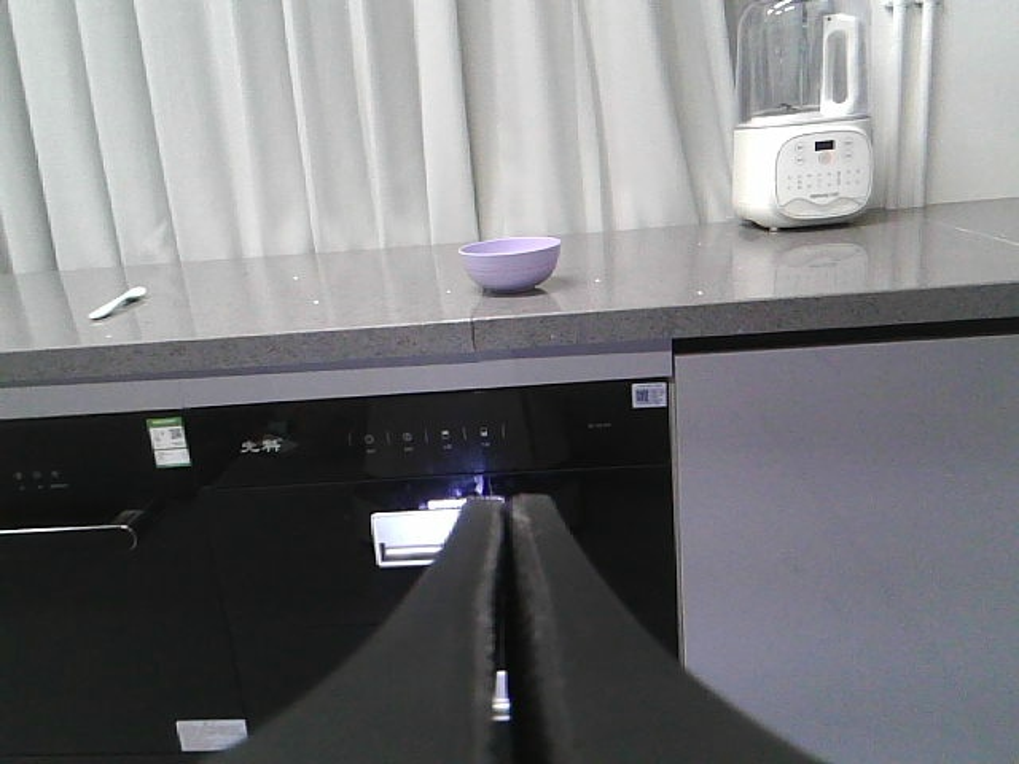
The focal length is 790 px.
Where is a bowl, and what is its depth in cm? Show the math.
Pixel: (515, 263)
Opposite edges: (464, 265), (554, 265)
Apparent size = 554 - 464 = 90 px
True size ≈ 11.4 cm
Depth = focal length × true size / apparent size = 790 × 11.4 / 90 = 100.1 cm
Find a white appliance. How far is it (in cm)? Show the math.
Pixel: (801, 139)
Opposite edges: (739, 114), (868, 114)
Apparent size = 868 - 739 = 129 px
True size ≈ 21.5 cm
Depth = focal length × true size / apparent size = 790 × 21.5 / 129 = 131.7 cm
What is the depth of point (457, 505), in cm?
98.0
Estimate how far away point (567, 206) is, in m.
1.49
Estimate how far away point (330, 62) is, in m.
1.45
